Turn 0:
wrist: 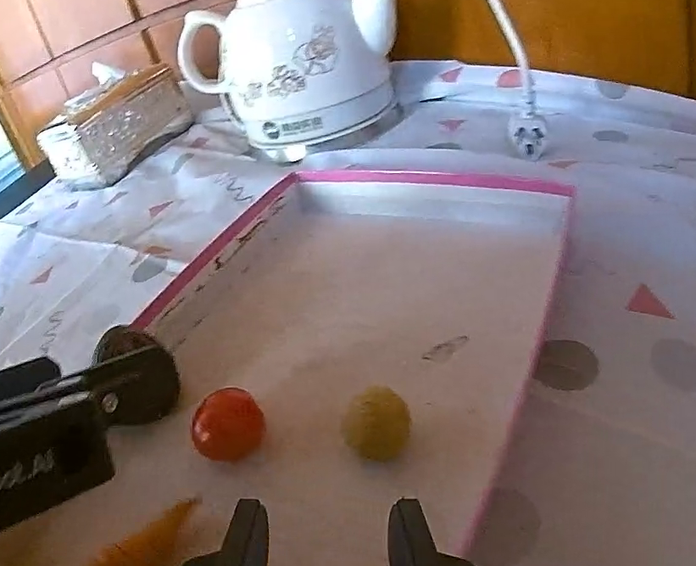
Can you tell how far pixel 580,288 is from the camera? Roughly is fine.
24 cm
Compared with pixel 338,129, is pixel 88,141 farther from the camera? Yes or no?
yes
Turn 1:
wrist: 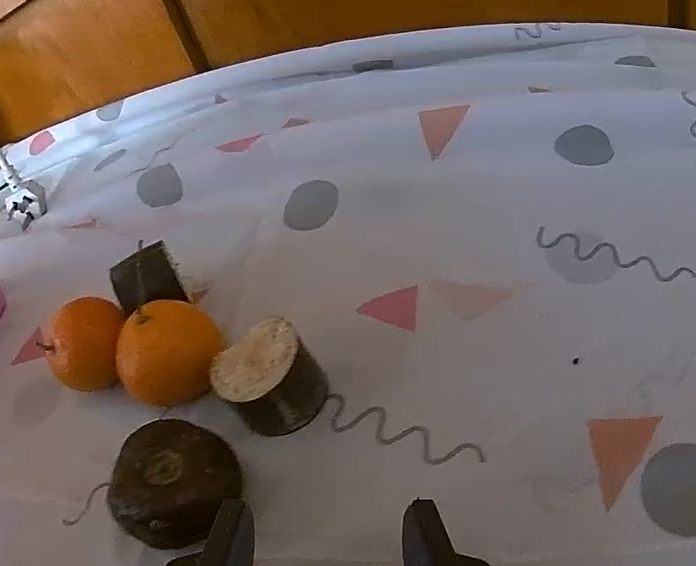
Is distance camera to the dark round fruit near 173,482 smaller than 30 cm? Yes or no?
yes
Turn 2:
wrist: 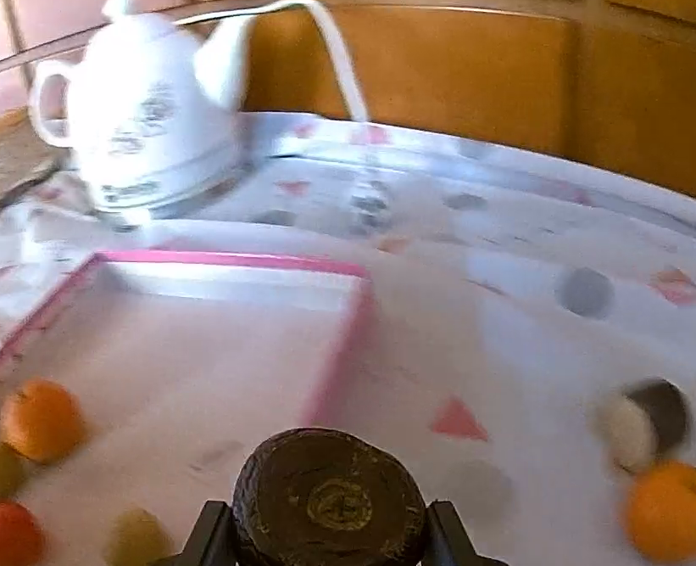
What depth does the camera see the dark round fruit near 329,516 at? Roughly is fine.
10 cm
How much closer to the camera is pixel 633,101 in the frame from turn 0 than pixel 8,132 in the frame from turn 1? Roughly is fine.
8 cm
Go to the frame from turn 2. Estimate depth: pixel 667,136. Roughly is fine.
35 cm
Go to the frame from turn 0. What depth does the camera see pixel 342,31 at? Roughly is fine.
40 cm
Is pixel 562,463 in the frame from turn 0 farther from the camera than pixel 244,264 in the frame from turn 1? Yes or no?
no
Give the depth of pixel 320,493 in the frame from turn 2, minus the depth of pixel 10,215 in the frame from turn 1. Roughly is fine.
-25 cm
